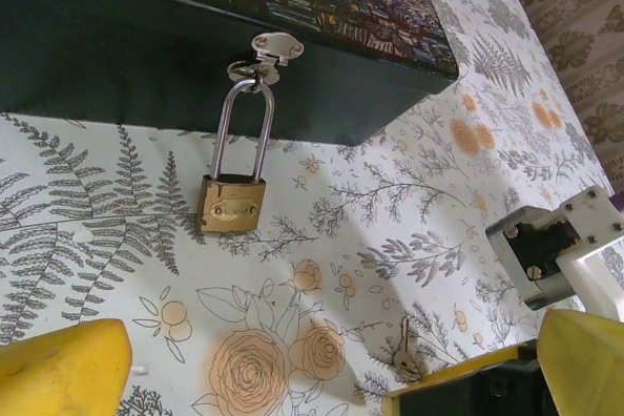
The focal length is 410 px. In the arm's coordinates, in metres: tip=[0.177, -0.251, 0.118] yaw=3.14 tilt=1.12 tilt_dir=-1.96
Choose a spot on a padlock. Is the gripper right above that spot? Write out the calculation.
Padlock: at (233, 208)
Going straight down, the gripper lands at: (178, 375)
Gap right in the picture ≈ 0.007 m
Gap up in the picture ≈ 0.070 m
Picture right, in the arm's axes = (cos(yaw), sin(yaw)) = (cos(3.14), sin(3.14)) = (-1.000, 0.002)
Picture up, in the arm's axes = (-sin(yaw), cos(yaw)) = (-0.002, -1.000)
Move = gap right × picture right + gap up × picture up = 0.007 × (-1.000, 0.002) + 0.070 × (-0.002, -1.000) = (-0.007, -0.070) m
New position = tip + move = (0.177, -0.251) + (-0.007, -0.070) = (0.170, -0.321) m
Length of the move = √((-0.007)² + (-0.070)²) = 0.070 m
Lined up (within 0.02 m)? 0.070 ≥ 0.02, so no
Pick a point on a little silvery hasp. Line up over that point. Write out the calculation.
Little silvery hasp: at (268, 48)
Going straight down, the gripper lands at: (178, 375)
Gap right in the picture ≈ -0.010 m, ignoring height (the point only appears right of the landing spot because of the viewpoint)
Gap up in the picture ≈ 0.112 m
Picture right, in the arm's axes = (cos(yaw), sin(yaw)) = (cos(3.14), sin(3.14)) = (-1.000, 0.002)
Picture up, in the arm's axes = (-sin(yaw), cos(yaw)) = (-0.002, -1.000)
Move = gap right × picture right + gap up × picture up = -0.010 × (-1.000, 0.002) + 0.112 × (-0.002, -1.000) = (0.010, -0.112) m
New position = tip + move = (0.177, -0.251) + (0.010, -0.112) = (0.187, -0.363) m
Length of the move = √(0.010² + (-0.112)²) = 0.112 m
Lined up already (within 0.02 m)? 0.112 ≥ 0.02, so no
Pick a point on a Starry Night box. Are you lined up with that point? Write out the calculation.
Starry Night box: at (143, 69)
Going straight down, the gripper lands at: (178, 375)
Gap right in the picture ≈ -0.048 m
Gap up in the picture ≈ 0.105 m
Picture right, in the arm's axes = (cos(yaw), sin(yaw)) = (cos(3.14), sin(3.14)) = (-1.000, 0.002)
Picture up, in the arm's axes = (-sin(yaw), cos(yaw)) = (-0.002, -1.000)
Move = gap right × picture right + gap up × picture up = -0.048 × (-1.000, 0.002) + 0.105 × (-0.002, -1.000) = (0.048, -0.105) m
New position = tip + move = (0.177, -0.251) + (0.048, -0.105) = (0.225, -0.356) m
Length of the move = √(0.048² + (-0.105)²) = 0.115 m
Lined up (within 0.02 m)? 0.115 ≥ 0.02, so no
